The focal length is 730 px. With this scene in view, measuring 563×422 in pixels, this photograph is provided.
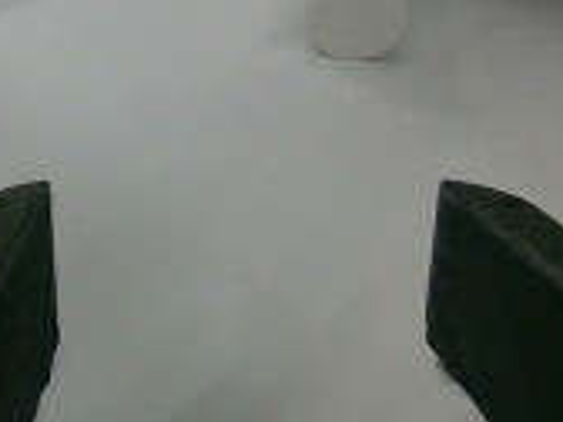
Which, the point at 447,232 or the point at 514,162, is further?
the point at 514,162

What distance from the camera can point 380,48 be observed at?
215mm

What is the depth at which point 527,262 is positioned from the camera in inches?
3.33

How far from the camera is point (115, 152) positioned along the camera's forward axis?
7.23 inches

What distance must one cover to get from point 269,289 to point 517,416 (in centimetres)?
8.0

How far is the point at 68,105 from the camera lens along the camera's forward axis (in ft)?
0.635

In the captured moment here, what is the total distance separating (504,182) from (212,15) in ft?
0.332

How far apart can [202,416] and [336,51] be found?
4.66 inches

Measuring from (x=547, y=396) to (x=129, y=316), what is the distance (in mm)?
93

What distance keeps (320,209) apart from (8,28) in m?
0.113

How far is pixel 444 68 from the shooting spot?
221mm

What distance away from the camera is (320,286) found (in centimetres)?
16.4

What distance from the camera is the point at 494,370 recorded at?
3.63 inches

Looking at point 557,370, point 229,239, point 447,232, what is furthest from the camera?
point 229,239

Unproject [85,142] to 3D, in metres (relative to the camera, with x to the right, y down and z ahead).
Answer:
(-0.051, -0.018, 0.185)

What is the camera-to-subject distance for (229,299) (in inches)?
6.27

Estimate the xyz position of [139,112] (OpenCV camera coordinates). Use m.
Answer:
(-0.039, -0.027, 0.195)

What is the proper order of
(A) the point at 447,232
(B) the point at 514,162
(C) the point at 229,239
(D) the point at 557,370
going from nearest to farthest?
1. (D) the point at 557,370
2. (A) the point at 447,232
3. (C) the point at 229,239
4. (B) the point at 514,162

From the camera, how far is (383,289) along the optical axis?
0.166 metres

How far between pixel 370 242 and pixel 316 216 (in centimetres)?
1.4

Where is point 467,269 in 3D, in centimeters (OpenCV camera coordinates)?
(2.3, 0.7, 9.7)

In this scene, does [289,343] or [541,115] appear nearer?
[289,343]

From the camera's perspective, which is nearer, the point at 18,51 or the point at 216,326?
the point at 216,326
